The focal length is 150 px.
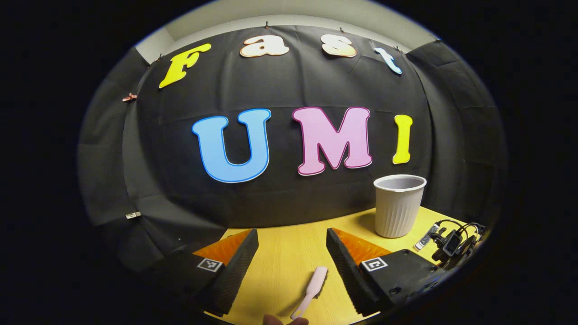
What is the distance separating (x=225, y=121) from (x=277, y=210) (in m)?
0.498

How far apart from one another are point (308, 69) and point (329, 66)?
111 mm

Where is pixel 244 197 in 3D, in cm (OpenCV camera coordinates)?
(-19.0, 15.8, 60.0)

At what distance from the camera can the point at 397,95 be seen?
0.553 meters

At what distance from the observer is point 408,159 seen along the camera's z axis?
2.087 ft

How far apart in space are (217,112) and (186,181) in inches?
15.51

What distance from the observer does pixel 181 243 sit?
24.44 inches

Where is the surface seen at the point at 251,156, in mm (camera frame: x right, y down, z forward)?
(-145, -40, 555)

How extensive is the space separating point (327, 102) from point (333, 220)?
2.187ft

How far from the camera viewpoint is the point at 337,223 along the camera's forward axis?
674mm

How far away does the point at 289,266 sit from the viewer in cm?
41.5

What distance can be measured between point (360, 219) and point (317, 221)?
0.236 m

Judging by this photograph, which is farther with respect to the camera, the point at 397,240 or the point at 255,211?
the point at 255,211

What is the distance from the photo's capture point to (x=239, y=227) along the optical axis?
2.146ft

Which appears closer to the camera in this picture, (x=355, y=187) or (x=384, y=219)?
(x=384, y=219)

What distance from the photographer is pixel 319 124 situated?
1.800 feet

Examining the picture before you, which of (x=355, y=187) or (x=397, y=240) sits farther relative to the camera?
(x=355, y=187)

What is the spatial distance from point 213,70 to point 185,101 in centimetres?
21.8

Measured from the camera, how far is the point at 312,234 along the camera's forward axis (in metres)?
0.616

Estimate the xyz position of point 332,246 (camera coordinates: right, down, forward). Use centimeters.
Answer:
(4.2, 8.8, 11.4)

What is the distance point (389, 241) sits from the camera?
400 mm
